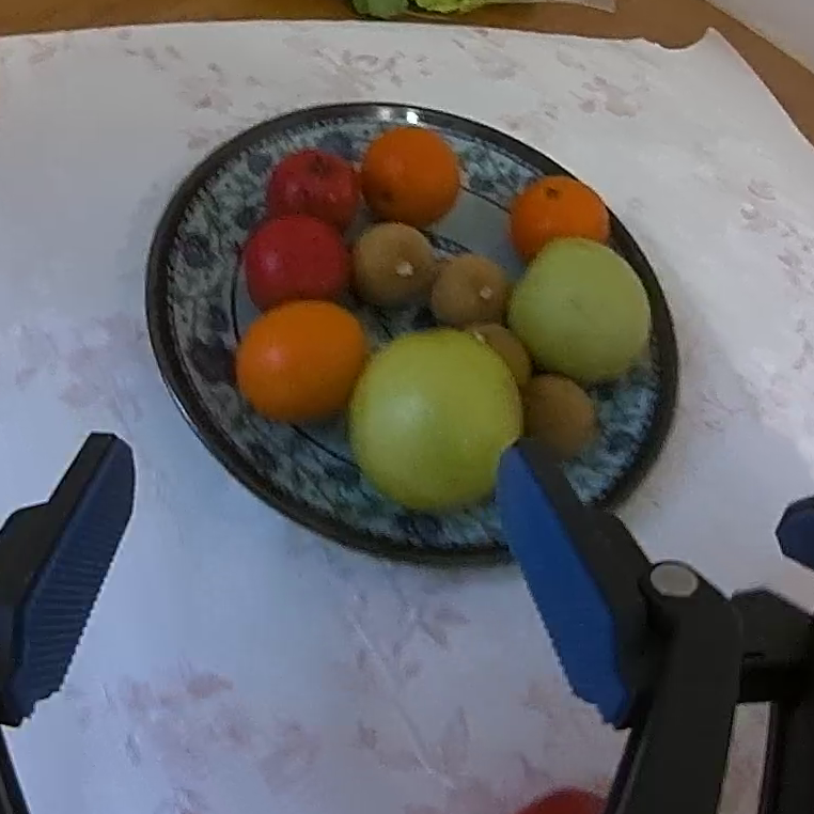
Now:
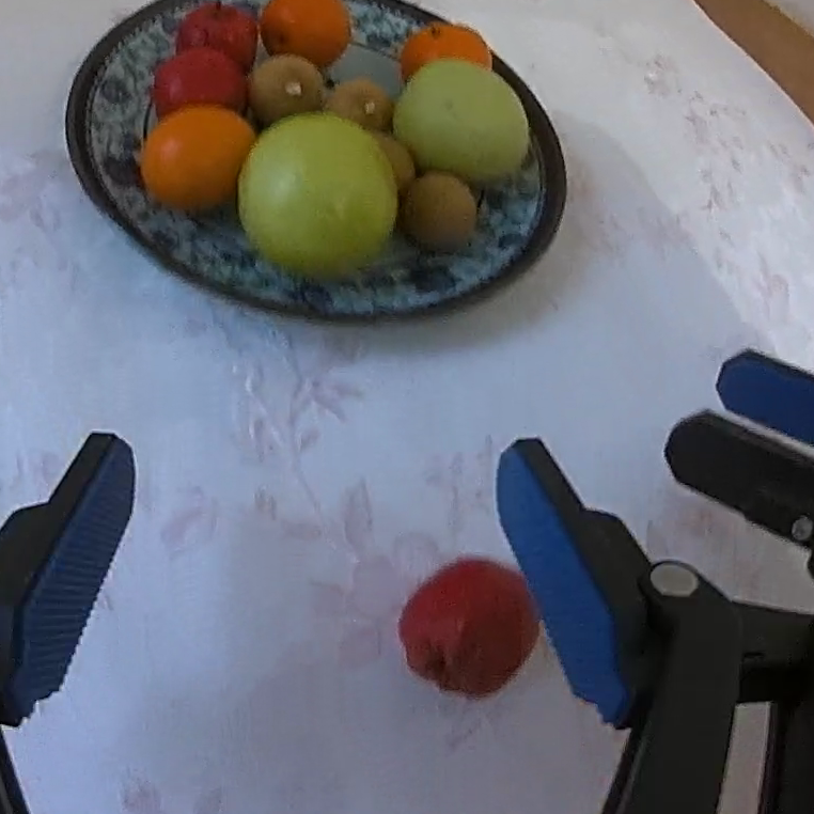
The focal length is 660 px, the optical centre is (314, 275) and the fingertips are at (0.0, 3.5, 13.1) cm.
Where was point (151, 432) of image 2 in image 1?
[249, 665]
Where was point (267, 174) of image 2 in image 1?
[388, 409]
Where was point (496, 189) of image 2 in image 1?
[608, 380]
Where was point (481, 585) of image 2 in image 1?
out of view
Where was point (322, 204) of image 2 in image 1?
[447, 446]
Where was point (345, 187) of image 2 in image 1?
[472, 426]
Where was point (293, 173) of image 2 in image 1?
[417, 410]
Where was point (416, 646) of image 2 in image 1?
out of view
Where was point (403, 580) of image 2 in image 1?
[496, 804]
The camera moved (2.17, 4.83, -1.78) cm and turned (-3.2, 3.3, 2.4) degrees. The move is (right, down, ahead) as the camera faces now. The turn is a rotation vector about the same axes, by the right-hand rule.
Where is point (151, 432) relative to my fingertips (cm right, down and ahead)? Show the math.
In image 1: (249, 665)
Lens distortion: too large to triangulate
Depth by eye ≈ 16.4 cm
Right of the camera ≈ -4.2 cm
Down from the camera ≈ 4.1 cm
From the fingertips = (right, down, depth) - fingertips = (-4.2, 4.1, 16.4) - (0.0, 3.5, 13.1) = (-4.2, 0.6, 3.3) cm
If I closed now, would that point be between the fingertips? no
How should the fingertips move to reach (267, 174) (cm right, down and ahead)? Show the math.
In image 1: (388, 409)
Lens distortion: small
Corrected for the turn = (388, 409) rotated by (3.2, -3.3, -2.4) degrees = (354, 368)
Shift in y = 368 - 174 = 194 px
Pixels from centre = 368 - 275 = 93 px
Depth = (focal length × move down - pixels from centre × move ahead) / shift = (660 × 4.83 - 93 × (-1.78)) / 194 = (3187.8 - (-165.54)) / 194 = 3353.34 / 194 = 17.3 cm
Right of the camera = (x - centre x) × depth / focal length = (267 - 314) × 17.3 / 660 = -1.2 cm
Down from the camera = (y - centre y) × depth / focal length = (174 - 275) × 17.3 / 660 = -2.6 cm
From the fingertips = (right, down, depth) - fingertips = (-1.2, -2.6, 17.3) - (0.0, 3.5, 13.1) = (-1.2, -6.1, 4.2) cm
If I closed now, would that point be between the fingertips? no
